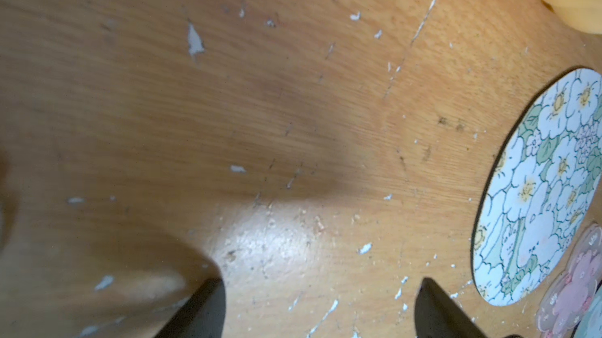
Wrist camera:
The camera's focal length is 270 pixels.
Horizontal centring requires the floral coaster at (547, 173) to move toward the left.
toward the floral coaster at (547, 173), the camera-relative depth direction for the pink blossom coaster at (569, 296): closer
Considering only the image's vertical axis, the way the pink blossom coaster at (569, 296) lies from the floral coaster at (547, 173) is down.
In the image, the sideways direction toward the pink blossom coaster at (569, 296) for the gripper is right.
